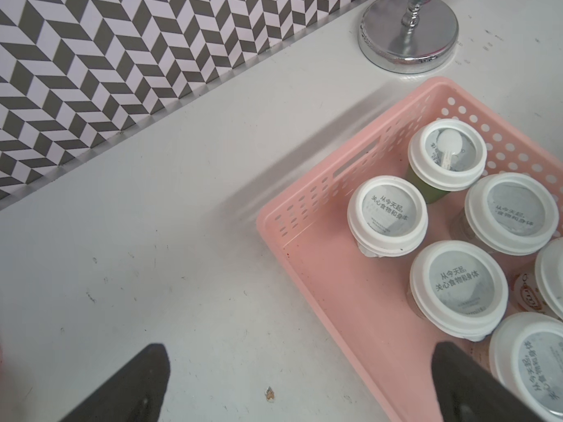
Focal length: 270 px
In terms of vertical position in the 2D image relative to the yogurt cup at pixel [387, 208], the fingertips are further down.
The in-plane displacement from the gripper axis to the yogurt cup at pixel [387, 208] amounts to 10 cm to the right and 4 cm down.
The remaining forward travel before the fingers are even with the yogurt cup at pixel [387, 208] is 16 cm.
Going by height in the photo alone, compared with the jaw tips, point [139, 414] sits lower.
